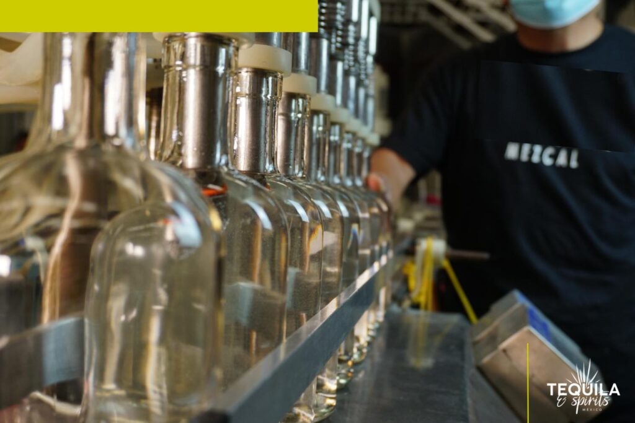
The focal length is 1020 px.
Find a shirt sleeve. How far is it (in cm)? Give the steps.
Location: (426, 122)
Edges: (411, 165), (448, 63)
Size in pixels = √((448 − 411)² + (165 − 63)²) = 109 px
Actual size ≈ 22.0 cm
Distance from the camera = focal length × actual size / size in pixels = 1020 × 22.0 / 109 = 205.9 cm
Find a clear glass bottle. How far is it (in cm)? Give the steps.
Location: (229, 195)
Edges: (188, 33), (264, 355)
Size in pixels = √((264 − 188)² + (355 − 33)²) = 331 px
Actual size ≈ 19.4 cm
Distance from the camera = focal length × actual size / size in pixels = 1020 × 19.4 / 331 = 59.8 cm
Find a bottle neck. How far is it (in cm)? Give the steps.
Location: (196, 100)
Edges: (193, 168), (201, 33)
Size in pixels = √((201 − 193)² + (168 − 33)²) = 135 px
Actual size ≈ 7.7 cm
Distance from the camera = focal length × actual size / size in pixels = 1020 × 7.7 / 135 = 58.2 cm
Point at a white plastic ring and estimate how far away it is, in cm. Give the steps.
Location: (265, 59)
Edges: (238, 54), (290, 62)
Size in pixels = √((290 − 238)² + (62 − 54)²) = 53 px
Actual size ≈ 3.5 cm
Distance from the camera = focal length × actual size / size in pixels = 1020 × 3.5 / 53 = 67.4 cm
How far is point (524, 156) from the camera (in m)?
1.963
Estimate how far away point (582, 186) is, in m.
1.903
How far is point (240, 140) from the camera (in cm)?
69.2
